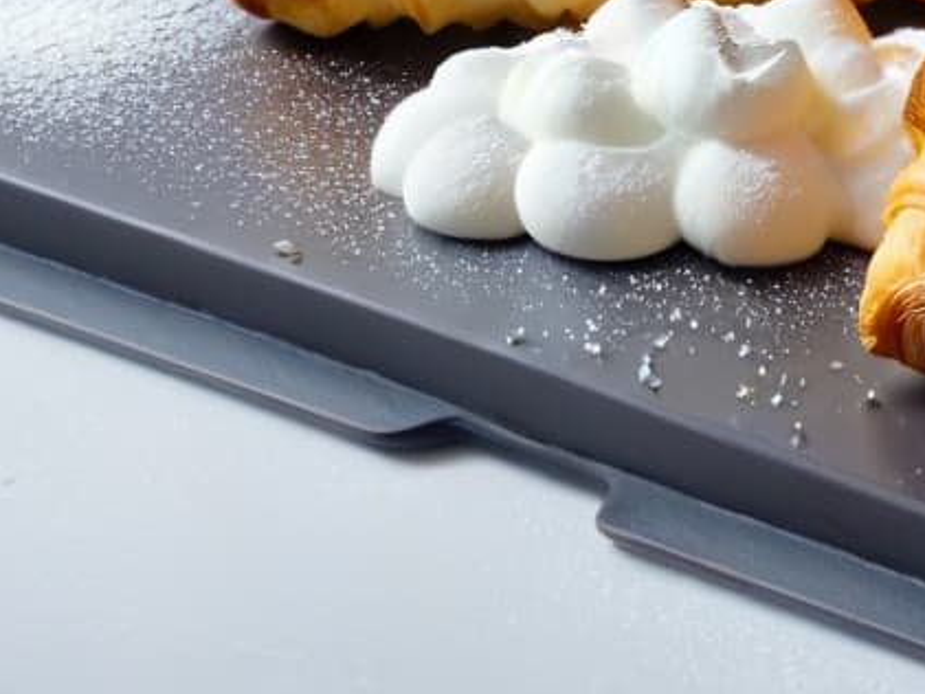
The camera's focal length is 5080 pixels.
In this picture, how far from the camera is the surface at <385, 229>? 61.3cm
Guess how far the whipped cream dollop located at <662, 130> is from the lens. 61.5cm
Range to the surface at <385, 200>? 62.0cm
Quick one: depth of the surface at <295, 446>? 59.1cm
